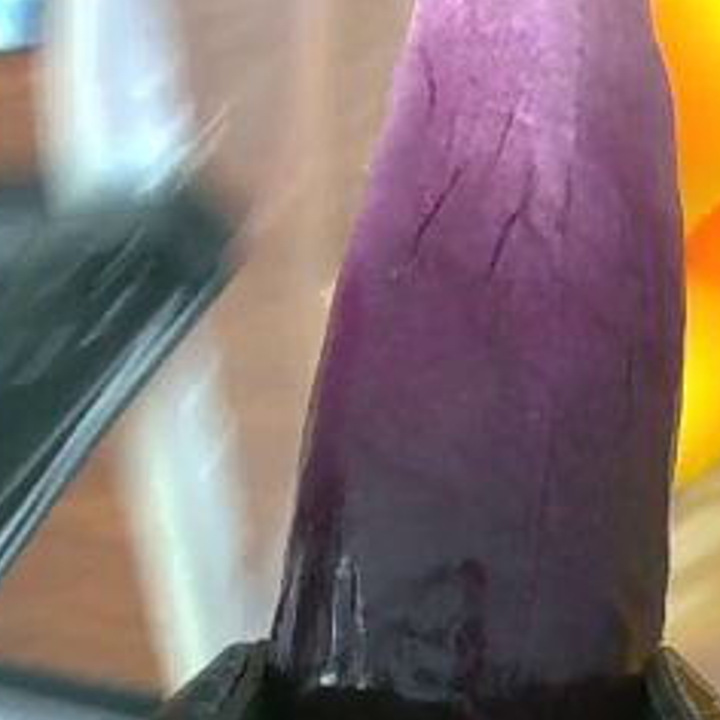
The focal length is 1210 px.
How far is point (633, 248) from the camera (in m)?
0.135
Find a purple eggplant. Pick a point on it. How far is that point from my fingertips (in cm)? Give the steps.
Where the fingertips would meet: at (455, 670), depth ≈ 14.9 cm
Purple eggplant: at (504, 324), depth ≈ 12.8 cm
Ahead = object depth - fingertip depth = 12.8 - 14.9 = -2.1 cm
Right of the fingertips ≈ 0.5 cm
Down from the fingertips ≈ -3.9 cm
Total distance = √(ahead² + right² + down²) = √((-2.1)² + 0.5² + (-3.9)²) = 4.5 cm
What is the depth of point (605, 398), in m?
0.130
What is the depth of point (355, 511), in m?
0.127
